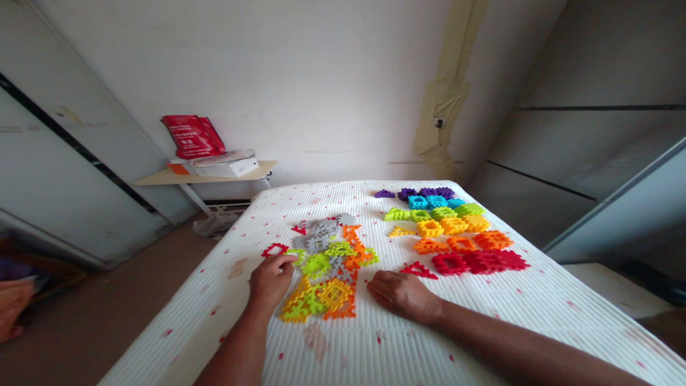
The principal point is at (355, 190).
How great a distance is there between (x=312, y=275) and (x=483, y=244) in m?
0.407

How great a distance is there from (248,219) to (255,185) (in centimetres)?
109.8

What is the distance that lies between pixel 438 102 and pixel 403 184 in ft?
2.811

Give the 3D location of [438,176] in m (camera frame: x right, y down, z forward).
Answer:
(0.712, -0.162, 1.454)

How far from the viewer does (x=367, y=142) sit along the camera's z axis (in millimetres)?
1373

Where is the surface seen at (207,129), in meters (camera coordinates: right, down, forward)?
(-1.026, -0.564, 1.167)

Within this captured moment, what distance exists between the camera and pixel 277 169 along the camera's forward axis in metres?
1.423

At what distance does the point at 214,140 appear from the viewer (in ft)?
3.770

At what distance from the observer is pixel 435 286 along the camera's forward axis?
1.096ft

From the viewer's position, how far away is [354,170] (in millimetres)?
1517

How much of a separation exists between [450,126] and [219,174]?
1.618 m

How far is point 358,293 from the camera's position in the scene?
32.6cm

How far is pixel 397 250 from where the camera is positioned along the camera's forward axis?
420mm

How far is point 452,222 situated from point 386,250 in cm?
20.2

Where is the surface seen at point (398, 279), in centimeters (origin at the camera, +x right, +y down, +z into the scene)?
(7.3, 20.6, 29.4)

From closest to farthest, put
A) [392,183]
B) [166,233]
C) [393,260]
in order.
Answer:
[393,260] < [392,183] < [166,233]

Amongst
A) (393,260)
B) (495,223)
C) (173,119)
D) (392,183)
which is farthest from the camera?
(173,119)

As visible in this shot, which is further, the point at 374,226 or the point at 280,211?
the point at 280,211

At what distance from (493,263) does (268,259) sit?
44.2 centimetres

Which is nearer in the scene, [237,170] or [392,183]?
[392,183]

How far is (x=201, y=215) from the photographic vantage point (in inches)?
61.13

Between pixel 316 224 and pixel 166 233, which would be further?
pixel 166 233

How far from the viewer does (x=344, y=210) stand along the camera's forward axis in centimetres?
58.6
